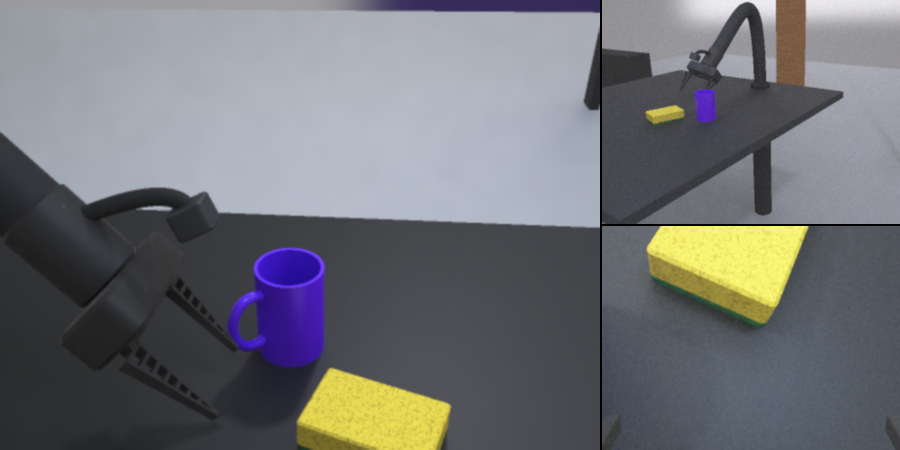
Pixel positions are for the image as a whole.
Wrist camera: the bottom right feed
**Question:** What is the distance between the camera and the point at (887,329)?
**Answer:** Around 21.7 cm.

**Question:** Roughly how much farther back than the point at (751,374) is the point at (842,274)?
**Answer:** Around 3.2 cm.

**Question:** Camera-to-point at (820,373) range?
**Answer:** Around 20.0 cm.

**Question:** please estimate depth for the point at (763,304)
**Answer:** Around 17.3 cm.

